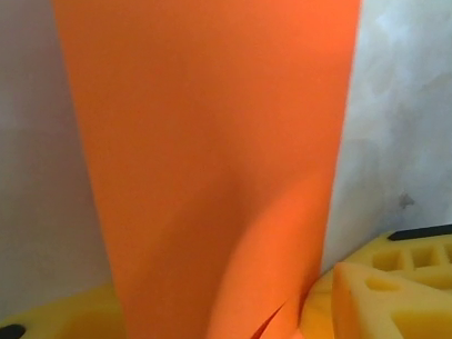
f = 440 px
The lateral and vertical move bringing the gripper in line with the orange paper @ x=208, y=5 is 0.012 metres left and 0.055 metres up.
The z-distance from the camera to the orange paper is 0.087 metres.
